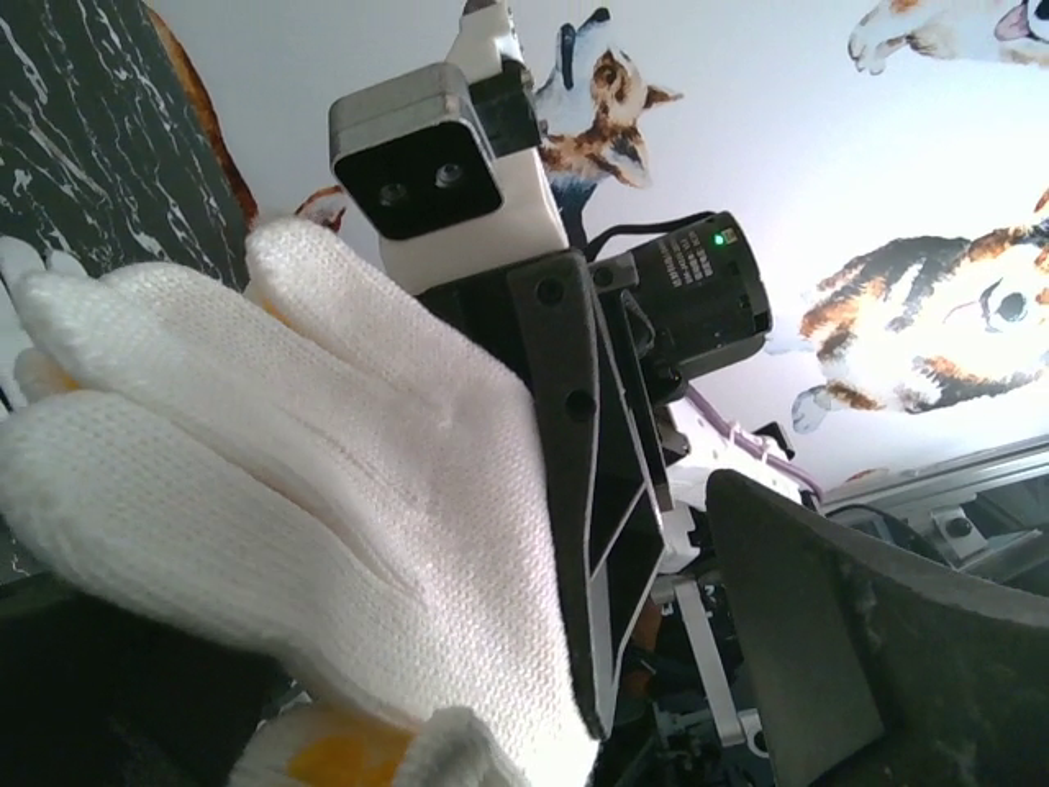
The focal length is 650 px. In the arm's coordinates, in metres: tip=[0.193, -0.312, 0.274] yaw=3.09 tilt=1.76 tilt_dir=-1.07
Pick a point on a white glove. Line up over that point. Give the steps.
White glove: pixel (312, 491)
Going straight down, the gripper lands at: (508, 479)
Offset right in the image ≈ -0.027 m
Offset up in the image ≈ -0.042 m
Image right, in the arm's axes = (cos(yaw), sin(yaw)) = (cos(3.09), sin(3.09)) = (-0.999, 0.052)
Image up, in the arm's axes = (-sin(yaw), cos(yaw)) = (-0.052, -0.999)
Move = offset right × image right + offset up × image up = -0.027 × (-0.999, 0.052) + (-0.042) × (-0.052, -0.999) = (0.029, 0.041) m
Goal = tip + move = (0.193, -0.312) + (0.029, 0.041) = (0.222, -0.271) m
Length of the move = √(0.029² + 0.041²) = 0.050 m
Lined up before moving (within 0.02 m)? 0.050 ≥ 0.02, so no
